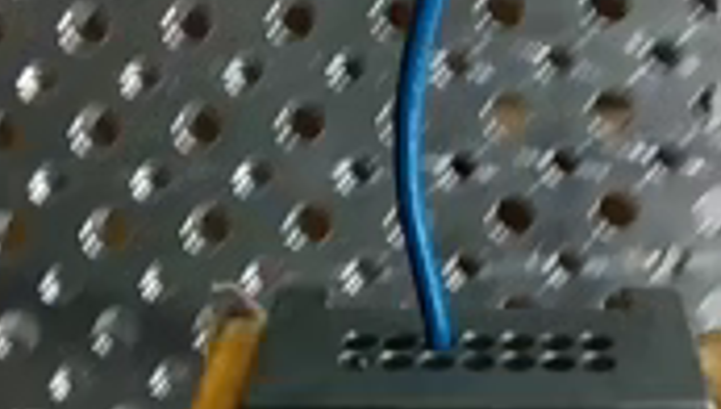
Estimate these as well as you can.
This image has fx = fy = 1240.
Work out how far the black connector near (468, 377) is from the camera's viewpoint.
Answer: The range from the camera to the black connector near (468, 377) is 4.4 inches.
How far is the black connector near (468, 377) located from the surface at (631, 73)?
Answer: Taking depth into account, the black connector near (468, 377) and the surface at (631, 73) are 5.4 inches apart.
Has the surface at (160, 106) got more than 20 inches of space between it and the camera? Write 1 for yes and 0 for no.
Answer: 0
Based on this photo, what's the distance between the surface at (77, 381) and the surface at (618, 52)?
Answer: distance from the surface at (77, 381) to the surface at (618, 52) is roughly 4.9 inches
how far away is the surface at (47, 369) from the surface at (177, 43)
Answer: The distance of the surface at (177, 43) from the surface at (47, 369) is about 2.7 inches.
Quick check: how far is the surface at (160, 106) from the surface at (539, 127)?
Answer: A string stretched from the surface at (160, 106) to the surface at (539, 127) would measure 2.9 inches.
